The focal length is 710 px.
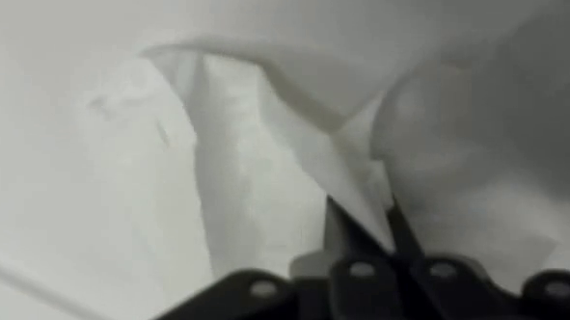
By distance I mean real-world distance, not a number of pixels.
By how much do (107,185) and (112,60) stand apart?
1.56 inches

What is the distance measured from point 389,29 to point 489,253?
63 millimetres

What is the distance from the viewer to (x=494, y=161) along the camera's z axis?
0.180 metres

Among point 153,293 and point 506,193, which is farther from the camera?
point 153,293

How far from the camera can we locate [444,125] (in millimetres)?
177

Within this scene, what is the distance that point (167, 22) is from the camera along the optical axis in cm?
17.4

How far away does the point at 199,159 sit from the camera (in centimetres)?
18.2

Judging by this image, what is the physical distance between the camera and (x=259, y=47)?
0.572 feet

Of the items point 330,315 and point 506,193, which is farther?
point 506,193

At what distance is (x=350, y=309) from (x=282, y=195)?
65 millimetres

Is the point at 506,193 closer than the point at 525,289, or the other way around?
the point at 525,289

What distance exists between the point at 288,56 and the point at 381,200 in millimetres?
42

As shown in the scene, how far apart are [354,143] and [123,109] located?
62 millimetres

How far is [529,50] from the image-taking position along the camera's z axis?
17.2 cm

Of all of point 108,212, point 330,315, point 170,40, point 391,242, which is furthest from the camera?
point 108,212

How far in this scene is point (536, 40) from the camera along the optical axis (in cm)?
17.0

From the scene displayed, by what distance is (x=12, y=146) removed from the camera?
19.6cm

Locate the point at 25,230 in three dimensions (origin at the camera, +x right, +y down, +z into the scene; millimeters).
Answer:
(-80, 22, 212)

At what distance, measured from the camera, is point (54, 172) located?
0.200 meters

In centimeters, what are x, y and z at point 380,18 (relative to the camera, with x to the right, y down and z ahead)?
(2.2, -3.3, 16.8)

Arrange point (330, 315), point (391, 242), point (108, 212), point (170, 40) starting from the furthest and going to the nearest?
point (108, 212) > point (170, 40) > point (391, 242) > point (330, 315)

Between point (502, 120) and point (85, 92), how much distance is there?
4.23 inches

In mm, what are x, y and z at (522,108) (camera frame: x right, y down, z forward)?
(57, -13, 178)
